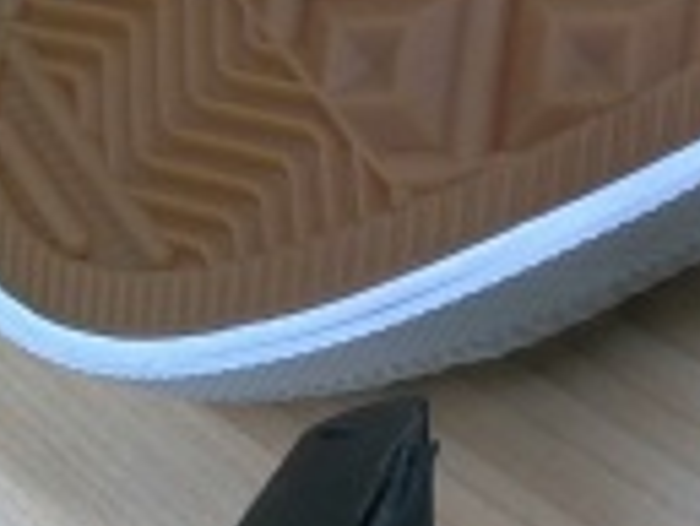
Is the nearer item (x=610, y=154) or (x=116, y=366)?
(x=610, y=154)

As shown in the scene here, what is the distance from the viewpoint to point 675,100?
4.57 inches

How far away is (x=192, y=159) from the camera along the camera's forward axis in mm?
139

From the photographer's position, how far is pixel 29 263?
14.7 cm

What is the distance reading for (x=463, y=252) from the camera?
12.1cm

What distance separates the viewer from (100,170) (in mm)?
144

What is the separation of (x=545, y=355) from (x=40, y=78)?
0.232 feet

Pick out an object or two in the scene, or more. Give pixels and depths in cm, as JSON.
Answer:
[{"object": "overturned sneaker", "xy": [567, 13], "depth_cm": 12.3}]

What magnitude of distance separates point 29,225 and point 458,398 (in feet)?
0.187

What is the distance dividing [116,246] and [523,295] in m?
0.047

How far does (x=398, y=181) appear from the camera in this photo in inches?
4.97

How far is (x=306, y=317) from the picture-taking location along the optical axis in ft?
0.418

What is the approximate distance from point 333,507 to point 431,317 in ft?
0.138

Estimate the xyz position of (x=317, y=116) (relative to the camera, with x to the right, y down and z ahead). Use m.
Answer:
(-0.003, -0.015, 0.132)

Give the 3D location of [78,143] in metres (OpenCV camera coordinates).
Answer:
(-0.029, -0.013, 0.147)

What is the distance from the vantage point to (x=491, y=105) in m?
0.124
